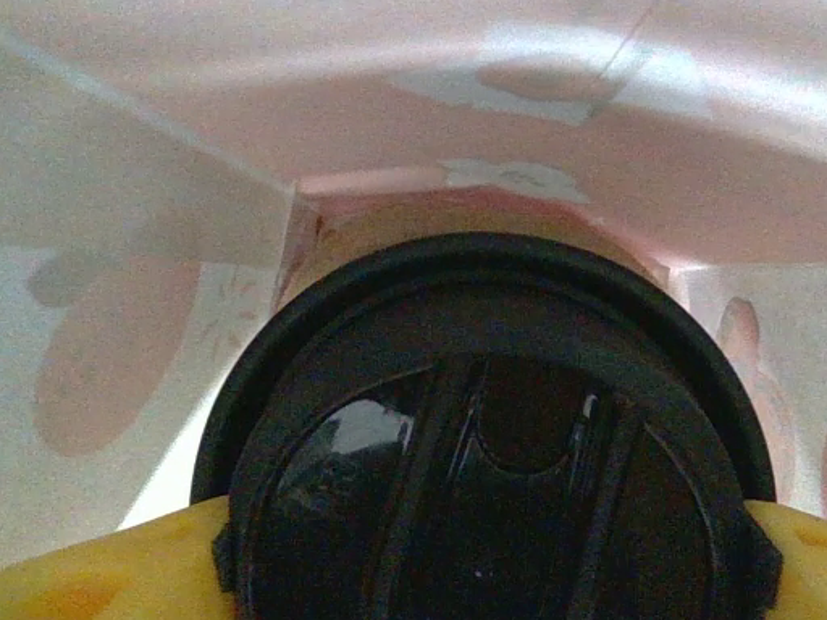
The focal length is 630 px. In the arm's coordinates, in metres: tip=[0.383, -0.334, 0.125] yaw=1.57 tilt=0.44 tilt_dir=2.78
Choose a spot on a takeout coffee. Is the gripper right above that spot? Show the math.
Takeout coffee: at (485, 517)
Where the gripper would land: (493, 536)
Offset right in the picture ≈ -0.003 m
Offset up in the picture ≈ 0.006 m
Picture right, in the arm's axes = (cos(yaw), sin(yaw)) = (cos(1.57), sin(1.57)) = (0.001, 1.000)
Picture up, in the arm's axes = (-sin(yaw), cos(yaw)) = (-1.000, 0.001)
Move = offset right × picture right + offset up × picture up = -0.003 × (0.001, 1.000) + 0.006 × (-1.000, 0.001) = (-0.006, -0.003) m
Target = tip + move = (0.383, -0.334) + (-0.006, -0.003) = (0.377, -0.337) m
Distance to move = √((-0.006)² + (-0.003)²) = 0.007 m
Lined up (within 0.02 m)? 0.007 < 0.02, so yes
